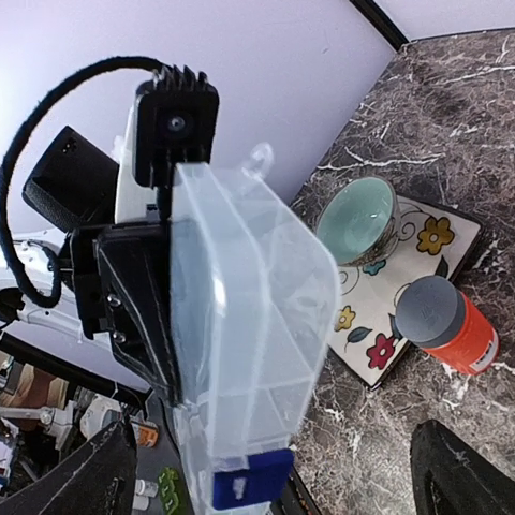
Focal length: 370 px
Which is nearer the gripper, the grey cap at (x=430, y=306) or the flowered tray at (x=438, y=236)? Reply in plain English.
The grey cap is nearest.

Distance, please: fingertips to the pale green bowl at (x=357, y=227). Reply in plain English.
approx 38.1 cm

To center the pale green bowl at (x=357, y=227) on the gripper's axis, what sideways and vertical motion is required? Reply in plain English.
It's 10.5 cm to the right and 7.2 cm down.

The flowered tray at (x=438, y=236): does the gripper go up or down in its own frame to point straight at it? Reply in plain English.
In the tool frame, the vertical direction toward the flowered tray at (x=438, y=236) is down.

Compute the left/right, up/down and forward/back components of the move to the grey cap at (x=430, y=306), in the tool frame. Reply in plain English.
Using the gripper's own axes, the move from the fingertips to the grey cap at (x=430, y=306) is 11.0 cm to the right, 4.7 cm down and 14.1 cm forward.

